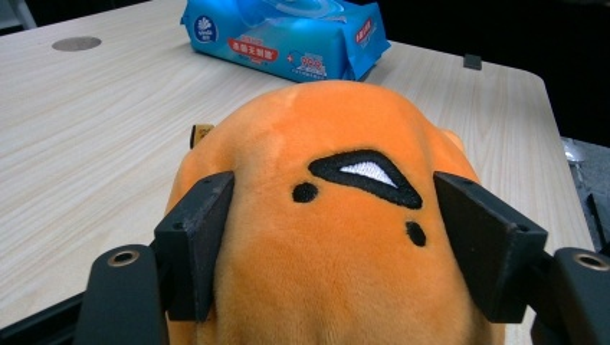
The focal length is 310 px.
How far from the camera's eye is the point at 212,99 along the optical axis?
0.288 m

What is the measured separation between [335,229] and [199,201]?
3.4cm

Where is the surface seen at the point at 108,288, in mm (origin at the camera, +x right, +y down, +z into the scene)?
(-35, 21, 55)

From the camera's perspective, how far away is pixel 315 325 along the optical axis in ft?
0.218

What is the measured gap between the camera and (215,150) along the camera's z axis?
0.354 ft

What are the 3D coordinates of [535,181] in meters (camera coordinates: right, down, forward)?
(0.173, 0.007, 0.232)

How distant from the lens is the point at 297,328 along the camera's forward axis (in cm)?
6.7

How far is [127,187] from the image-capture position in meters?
0.199

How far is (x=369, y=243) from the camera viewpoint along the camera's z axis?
0.243 ft

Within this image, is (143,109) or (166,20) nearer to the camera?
(143,109)

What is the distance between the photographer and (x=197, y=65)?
1.123ft

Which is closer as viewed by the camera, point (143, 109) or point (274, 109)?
point (274, 109)

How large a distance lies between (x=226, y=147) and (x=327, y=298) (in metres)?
0.059

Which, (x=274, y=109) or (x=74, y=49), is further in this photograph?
(x=74, y=49)

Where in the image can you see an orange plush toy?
(346, 216)

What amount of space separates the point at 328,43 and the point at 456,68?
20.2 cm

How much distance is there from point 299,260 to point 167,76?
307mm

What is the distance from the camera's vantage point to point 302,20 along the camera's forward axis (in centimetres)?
29.0
